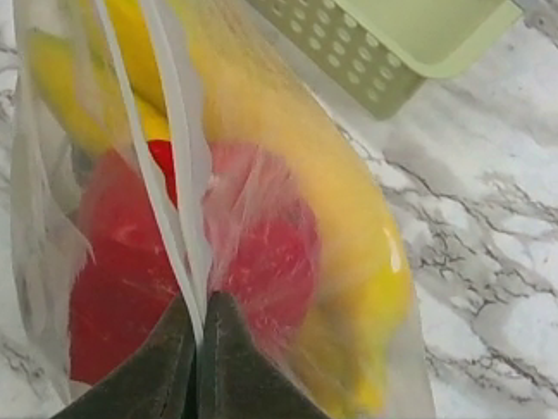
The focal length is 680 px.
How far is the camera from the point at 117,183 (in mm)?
176

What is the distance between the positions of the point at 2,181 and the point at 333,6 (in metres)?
0.20

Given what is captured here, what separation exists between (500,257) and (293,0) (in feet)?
0.61

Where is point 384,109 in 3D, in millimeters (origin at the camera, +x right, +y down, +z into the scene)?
(60, -57, 390)

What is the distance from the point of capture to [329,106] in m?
0.41

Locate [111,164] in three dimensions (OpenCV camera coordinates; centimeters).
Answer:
(-4.5, -1.2, 17.9)

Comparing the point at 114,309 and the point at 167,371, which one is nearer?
the point at 167,371

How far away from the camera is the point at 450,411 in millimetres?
373

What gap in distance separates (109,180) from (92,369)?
51 millimetres

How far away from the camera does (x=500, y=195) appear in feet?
1.34

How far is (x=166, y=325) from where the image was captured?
117mm

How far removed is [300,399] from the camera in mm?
86

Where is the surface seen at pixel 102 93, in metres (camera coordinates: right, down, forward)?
(-0.049, -0.032, 0.183)

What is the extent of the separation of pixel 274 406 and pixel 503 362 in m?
0.33

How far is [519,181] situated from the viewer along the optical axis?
412 millimetres

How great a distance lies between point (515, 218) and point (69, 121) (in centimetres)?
29.6

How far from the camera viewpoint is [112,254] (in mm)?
173

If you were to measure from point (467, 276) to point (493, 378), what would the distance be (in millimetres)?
58

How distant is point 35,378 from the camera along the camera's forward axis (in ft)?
1.14
